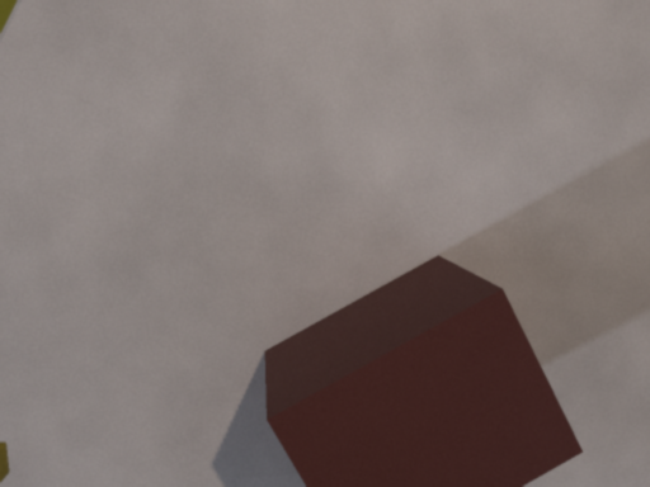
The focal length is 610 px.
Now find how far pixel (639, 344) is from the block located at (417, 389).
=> 11.6 cm
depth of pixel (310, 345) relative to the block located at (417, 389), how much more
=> 3.4 cm
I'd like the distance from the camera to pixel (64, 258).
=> 20.1 cm
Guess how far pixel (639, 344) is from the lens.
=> 22.7 cm
